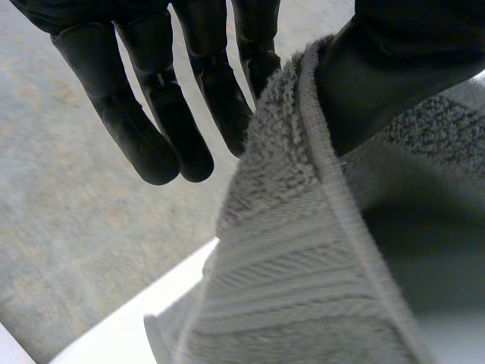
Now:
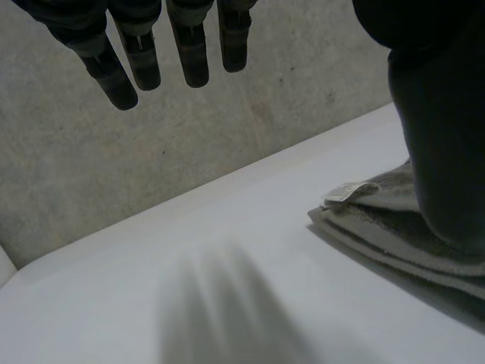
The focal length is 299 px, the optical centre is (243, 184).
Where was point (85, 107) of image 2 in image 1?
[87, 182]
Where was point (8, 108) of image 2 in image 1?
[13, 200]
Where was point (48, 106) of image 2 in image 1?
[52, 189]
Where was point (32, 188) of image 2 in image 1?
[46, 276]
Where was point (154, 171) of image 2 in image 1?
[166, 231]
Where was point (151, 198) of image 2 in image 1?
[168, 260]
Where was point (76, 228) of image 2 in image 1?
[97, 309]
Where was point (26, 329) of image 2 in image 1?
out of view
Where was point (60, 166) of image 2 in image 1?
[71, 247]
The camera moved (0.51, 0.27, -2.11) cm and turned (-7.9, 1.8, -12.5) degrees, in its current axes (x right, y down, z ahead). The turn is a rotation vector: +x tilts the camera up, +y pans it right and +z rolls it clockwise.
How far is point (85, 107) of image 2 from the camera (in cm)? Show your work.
Match in image 1: (87, 182)
Lens distortion: small
Corrected for the turn = (87, 182) rotated by (7.9, -1.8, 12.5) degrees = (81, 104)
Disparity in x = 81 − 85 = -4 px, too small to triangulate
Depth ≈ 57.6 cm
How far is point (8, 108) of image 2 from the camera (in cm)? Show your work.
Match in image 1: (13, 200)
Lens distortion: small
Corrected for the turn = (13, 200) rotated by (7.9, -1.8, 12.5) degrees = (1, 106)
Disparity in x = 1 − 8 = -7 px, too small to triangulate
Depth ≈ 54.0 cm
